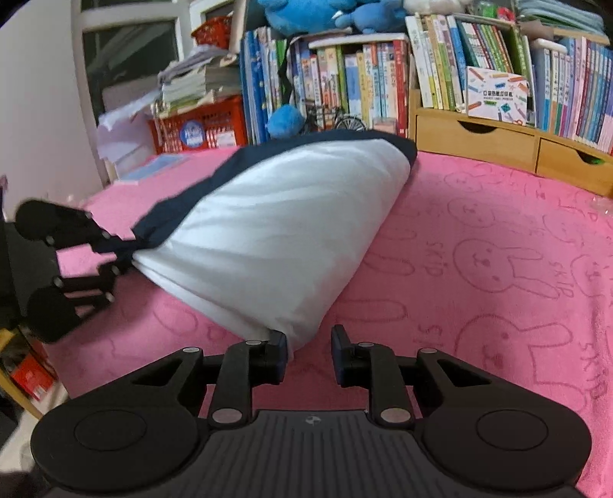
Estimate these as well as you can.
<question>Which is nearest the camera out of the surface at (405, 45) and the surface at (461, 239)?
(1) the surface at (461, 239) (2) the surface at (405, 45)</question>
<answer>1</answer>
<question>camera to the pink bunny-print towel at (498, 268) distance pls
(1) 86cm (2) 42cm (3) 21cm</question>
<answer>3</answer>
<question>Checking: how far is the red crate at (203, 126) from my camera right now?
(1) 62cm (2) 131cm</question>
<answer>1</answer>
